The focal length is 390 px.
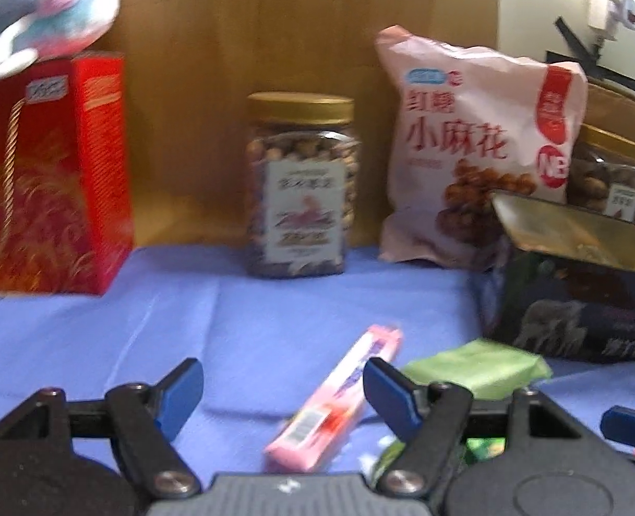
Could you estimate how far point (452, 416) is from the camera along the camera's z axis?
8.3cm

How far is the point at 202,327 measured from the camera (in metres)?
0.253

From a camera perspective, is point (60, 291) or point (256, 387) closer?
point (256, 387)

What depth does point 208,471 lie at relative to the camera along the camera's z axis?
0.153 meters

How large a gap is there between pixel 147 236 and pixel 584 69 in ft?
1.850

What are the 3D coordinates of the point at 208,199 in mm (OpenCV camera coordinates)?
(-112, -61, 387)

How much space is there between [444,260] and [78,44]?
1.236 ft

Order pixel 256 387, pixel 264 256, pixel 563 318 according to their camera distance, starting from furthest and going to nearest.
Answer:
pixel 264 256
pixel 563 318
pixel 256 387

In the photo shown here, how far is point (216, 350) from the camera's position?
0.765 ft

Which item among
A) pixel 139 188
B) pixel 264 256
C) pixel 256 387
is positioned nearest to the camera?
pixel 256 387

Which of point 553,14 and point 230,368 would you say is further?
point 553,14

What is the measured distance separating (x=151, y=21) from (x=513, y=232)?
0.362 metres

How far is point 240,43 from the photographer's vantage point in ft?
1.062

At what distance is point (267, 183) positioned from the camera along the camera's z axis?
0.967 ft

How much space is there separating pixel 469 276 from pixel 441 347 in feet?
0.385

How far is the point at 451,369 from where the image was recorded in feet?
0.650

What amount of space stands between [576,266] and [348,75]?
26.7cm

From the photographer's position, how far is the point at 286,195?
0.301 metres

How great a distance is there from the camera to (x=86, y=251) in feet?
0.872

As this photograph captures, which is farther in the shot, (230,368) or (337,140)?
(337,140)

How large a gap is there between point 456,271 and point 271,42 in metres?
0.280

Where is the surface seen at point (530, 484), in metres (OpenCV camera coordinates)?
(0.038, 0.039, 0.052)

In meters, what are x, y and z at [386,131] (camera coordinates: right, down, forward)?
(0.072, -0.129, 0.377)
